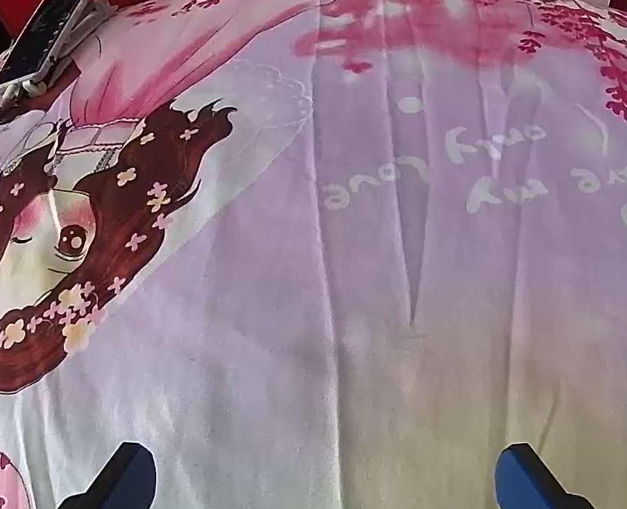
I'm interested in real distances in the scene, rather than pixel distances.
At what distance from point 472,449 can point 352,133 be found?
0.167 meters

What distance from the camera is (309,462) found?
0.501 ft

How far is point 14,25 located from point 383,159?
0.569 m

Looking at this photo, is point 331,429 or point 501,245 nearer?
point 331,429

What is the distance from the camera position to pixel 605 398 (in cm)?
14.6

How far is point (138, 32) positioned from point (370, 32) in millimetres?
210

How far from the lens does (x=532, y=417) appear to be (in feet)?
0.486

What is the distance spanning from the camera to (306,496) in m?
0.146

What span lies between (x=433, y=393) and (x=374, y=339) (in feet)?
0.104

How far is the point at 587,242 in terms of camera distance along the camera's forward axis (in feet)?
0.605

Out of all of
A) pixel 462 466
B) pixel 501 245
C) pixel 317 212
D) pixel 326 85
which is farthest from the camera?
pixel 326 85

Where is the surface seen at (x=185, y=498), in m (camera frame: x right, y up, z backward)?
(-0.050, -0.091, -0.151)

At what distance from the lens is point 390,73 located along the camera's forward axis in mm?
265

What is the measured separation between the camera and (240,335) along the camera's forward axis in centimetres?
18.4

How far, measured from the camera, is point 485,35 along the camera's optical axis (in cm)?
28.1

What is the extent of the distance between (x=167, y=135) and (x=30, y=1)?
42.4 centimetres

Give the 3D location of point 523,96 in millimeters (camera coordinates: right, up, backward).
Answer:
(124, 99, -243)

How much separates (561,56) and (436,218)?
18.0 centimetres

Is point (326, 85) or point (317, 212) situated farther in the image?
point (326, 85)

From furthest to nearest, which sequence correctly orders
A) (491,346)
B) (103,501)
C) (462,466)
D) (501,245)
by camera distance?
1. (501,245)
2. (491,346)
3. (462,466)
4. (103,501)

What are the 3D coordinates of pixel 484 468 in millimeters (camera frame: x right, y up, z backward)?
(61, -75, -141)

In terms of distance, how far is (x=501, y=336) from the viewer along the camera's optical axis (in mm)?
168
